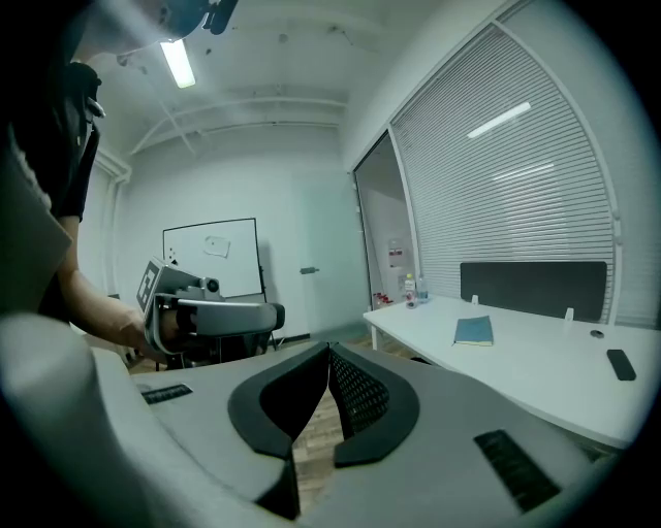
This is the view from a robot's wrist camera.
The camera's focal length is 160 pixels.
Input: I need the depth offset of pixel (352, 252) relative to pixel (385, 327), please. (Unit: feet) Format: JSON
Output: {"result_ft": 4.3}
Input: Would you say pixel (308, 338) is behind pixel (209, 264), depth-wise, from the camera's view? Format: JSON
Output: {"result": true}
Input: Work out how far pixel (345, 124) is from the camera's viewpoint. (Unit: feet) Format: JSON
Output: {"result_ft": 6.3}
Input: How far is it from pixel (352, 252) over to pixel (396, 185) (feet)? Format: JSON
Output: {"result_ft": 4.4}
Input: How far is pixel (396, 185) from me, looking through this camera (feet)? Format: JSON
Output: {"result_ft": 7.3}
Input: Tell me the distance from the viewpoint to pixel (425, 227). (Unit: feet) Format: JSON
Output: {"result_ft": 3.5}
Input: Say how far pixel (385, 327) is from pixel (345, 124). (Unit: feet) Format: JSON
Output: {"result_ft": 9.0}
